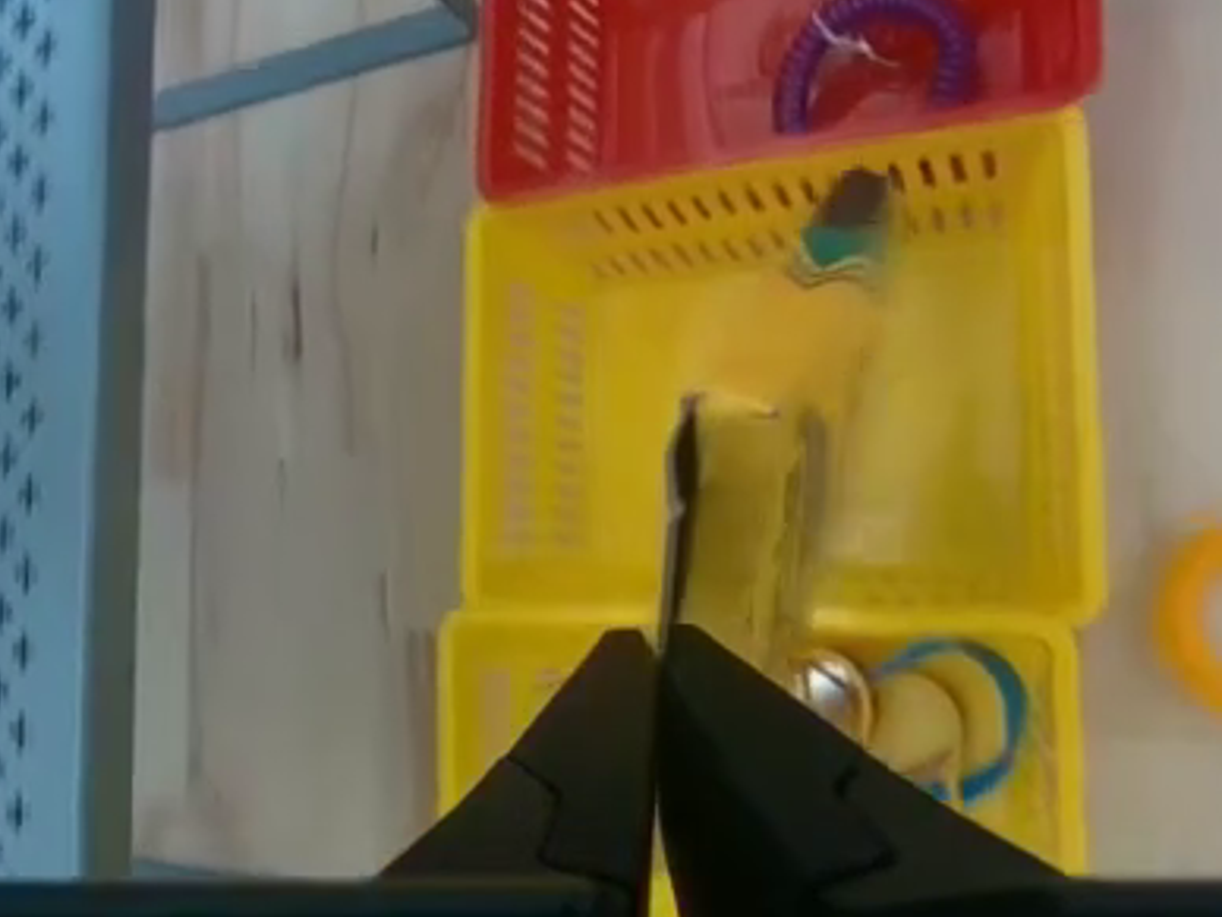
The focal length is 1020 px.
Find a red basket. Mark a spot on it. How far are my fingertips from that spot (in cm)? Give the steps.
Where the fingertips would meet: at (662, 673), depth ≈ 11.0 cm
Red basket: at (647, 11), depth ≈ 32.5 cm
Ahead = object depth − fingertip depth = 32.5 − 11.0 = 21.5 cm
Right of the fingertips ≈ 1.5 cm
Down from the fingertips ≈ -17.4 cm
Straight-line distance = √(ahead² + right² + down²) = √(21.5² + 1.5² + (-17.4)²) = 27.7 cm
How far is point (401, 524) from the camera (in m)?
0.353
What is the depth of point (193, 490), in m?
0.398
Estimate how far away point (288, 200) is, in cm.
38.9
